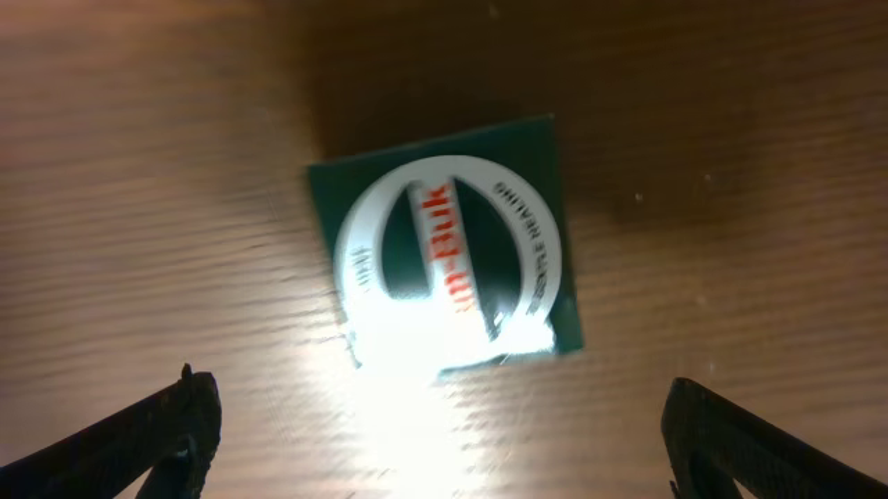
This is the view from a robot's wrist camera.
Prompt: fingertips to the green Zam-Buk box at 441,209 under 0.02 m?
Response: No.

